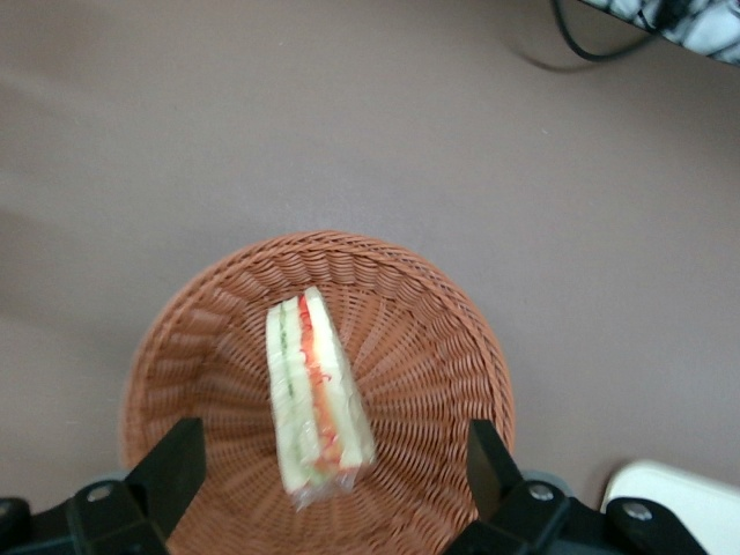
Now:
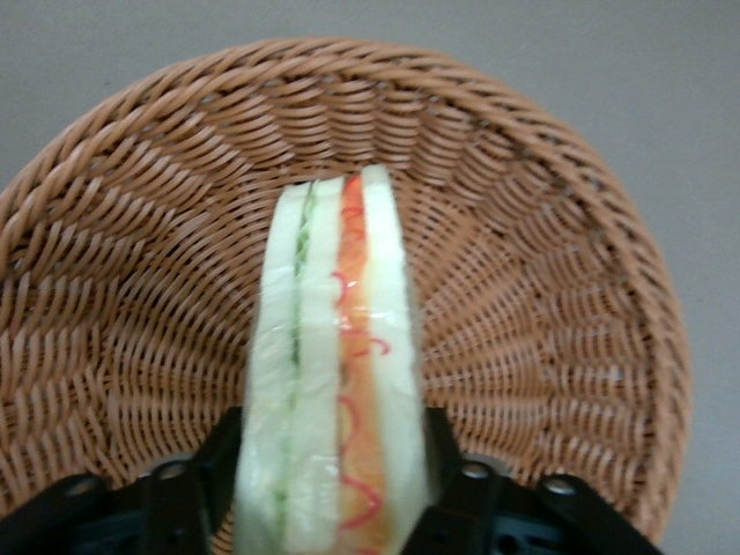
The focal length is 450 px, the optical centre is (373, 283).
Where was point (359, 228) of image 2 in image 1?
[308, 323]
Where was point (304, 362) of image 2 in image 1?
[294, 393]
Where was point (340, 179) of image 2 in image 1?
[296, 298]
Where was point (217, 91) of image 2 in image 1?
[224, 277]
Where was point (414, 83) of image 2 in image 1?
[316, 247]
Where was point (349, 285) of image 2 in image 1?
[308, 353]
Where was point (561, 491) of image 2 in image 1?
on the gripper
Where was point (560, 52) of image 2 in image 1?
[400, 190]
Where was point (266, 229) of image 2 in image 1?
[264, 334]
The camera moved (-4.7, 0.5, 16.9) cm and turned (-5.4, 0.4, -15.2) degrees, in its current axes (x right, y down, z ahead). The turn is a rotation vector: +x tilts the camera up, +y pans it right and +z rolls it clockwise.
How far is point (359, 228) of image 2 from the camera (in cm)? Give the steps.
In image 1: (308, 323)
Lens distortion: small
Corrected for the turn = (308, 323) rotated by (5.4, -0.4, 15.2) degrees = (302, 262)
Parallax in x = 302 - 359 = -57 px
Pixels from centre = 302 - 373 = -71 px
Depth = (focal length * move right - pixels from centre * move ahead) / parallax = (450 * (-4.7) - (-71) * 16.9) / (-57) = (-2115 - (-1199.9)) / (-57) = -915.1 / (-57) = 16.1 cm
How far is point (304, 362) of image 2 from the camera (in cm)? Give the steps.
In image 1: (294, 393)
Lens distortion: small
Corrected for the turn = (294, 393) rotated by (5.4, -0.4, 15.2) degrees = (272, 325)
Parallax in y = 325 - 362 = -37 px
Pixels from centre = 325 - 283 = 42 px
Depth = (focal length * move down - pixels from centre * move ahead) / parallax = (450 * 0.5 - 42 * 16.9) / (-37) = (225 - 709.8) / (-37) = -484.8 / (-37) = 13.1 cm
